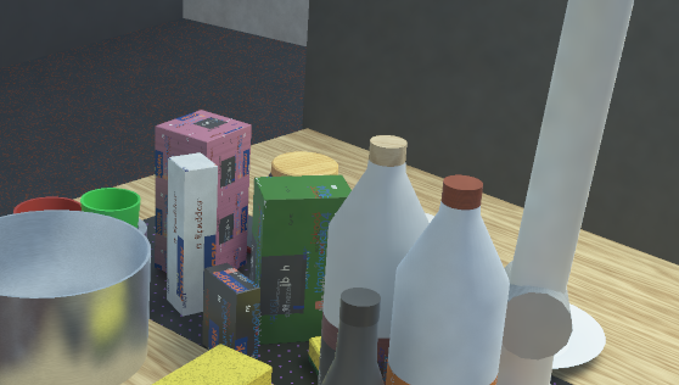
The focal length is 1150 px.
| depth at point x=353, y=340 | 0.849 metres |
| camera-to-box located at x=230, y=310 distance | 1.158 metres |
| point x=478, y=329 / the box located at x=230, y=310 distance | 0.367 metres |
